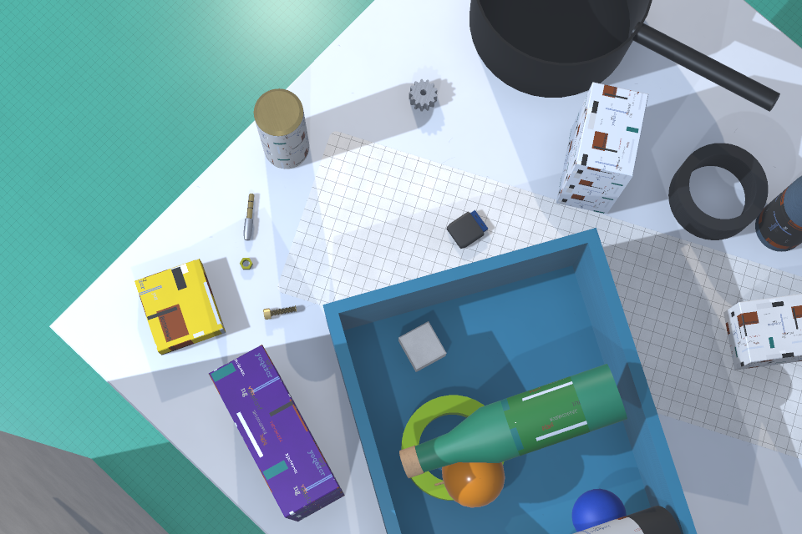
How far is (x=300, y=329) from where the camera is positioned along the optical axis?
1500mm

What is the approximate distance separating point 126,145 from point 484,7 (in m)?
0.94

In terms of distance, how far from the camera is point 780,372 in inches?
58.99

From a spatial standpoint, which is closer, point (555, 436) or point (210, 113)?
point (555, 436)

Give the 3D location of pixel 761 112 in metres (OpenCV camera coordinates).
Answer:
(0.424, -0.182, 1.562)

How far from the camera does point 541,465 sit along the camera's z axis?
1.47m

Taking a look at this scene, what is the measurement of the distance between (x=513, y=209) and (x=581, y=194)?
9.0cm

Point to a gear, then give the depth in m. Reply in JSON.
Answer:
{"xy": [423, 95], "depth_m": 1.538}

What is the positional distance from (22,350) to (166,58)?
0.57 m

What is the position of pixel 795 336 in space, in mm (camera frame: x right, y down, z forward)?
(427, 76, 1439)

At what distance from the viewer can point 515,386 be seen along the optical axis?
58.54 inches

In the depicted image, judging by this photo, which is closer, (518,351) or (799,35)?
(518,351)

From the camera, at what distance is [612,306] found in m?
1.39

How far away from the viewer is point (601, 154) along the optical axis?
1.38 m

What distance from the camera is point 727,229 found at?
1.48m

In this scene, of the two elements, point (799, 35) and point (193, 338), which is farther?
point (799, 35)

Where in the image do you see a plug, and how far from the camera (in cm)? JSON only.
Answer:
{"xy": [467, 229], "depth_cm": 151.6}

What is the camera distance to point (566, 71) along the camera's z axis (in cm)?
146.8

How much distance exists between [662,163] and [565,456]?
36.0 cm
